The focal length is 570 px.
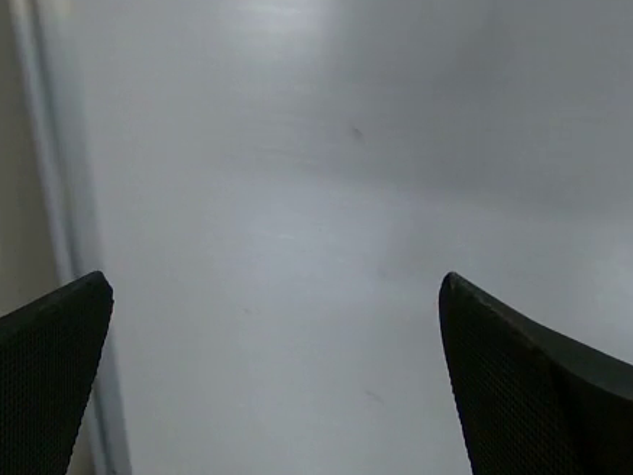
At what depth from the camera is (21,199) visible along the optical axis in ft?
1.166

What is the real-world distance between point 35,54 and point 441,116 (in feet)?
0.749

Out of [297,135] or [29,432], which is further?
[297,135]

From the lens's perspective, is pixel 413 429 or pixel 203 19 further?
pixel 413 429

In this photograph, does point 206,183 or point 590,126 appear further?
point 206,183

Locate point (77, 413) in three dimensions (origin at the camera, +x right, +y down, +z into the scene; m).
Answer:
(-0.053, 0.039, 0.124)

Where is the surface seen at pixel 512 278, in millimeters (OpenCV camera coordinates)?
(106, 22, 315)

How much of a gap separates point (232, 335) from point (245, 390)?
0.045 metres

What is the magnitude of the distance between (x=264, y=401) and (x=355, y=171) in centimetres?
17.7

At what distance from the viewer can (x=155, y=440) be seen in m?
0.423

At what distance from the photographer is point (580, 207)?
0.291 metres

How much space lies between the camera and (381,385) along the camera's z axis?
36.3 cm

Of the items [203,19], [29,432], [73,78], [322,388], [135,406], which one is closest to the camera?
[29,432]

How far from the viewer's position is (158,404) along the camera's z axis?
0.406 metres

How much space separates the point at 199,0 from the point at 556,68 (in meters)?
0.175

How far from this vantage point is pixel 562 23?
0.256 m

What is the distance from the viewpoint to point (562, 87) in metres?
0.268

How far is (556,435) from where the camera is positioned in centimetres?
8.2

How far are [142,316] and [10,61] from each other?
0.575 feet

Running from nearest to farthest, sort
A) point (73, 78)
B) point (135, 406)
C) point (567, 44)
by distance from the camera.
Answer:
1. point (567, 44)
2. point (73, 78)
3. point (135, 406)

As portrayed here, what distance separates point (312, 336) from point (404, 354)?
2.25 inches

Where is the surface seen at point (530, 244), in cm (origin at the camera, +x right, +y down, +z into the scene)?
(11.3, 0.3, 30.4)

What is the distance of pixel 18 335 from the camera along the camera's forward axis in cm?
9.8
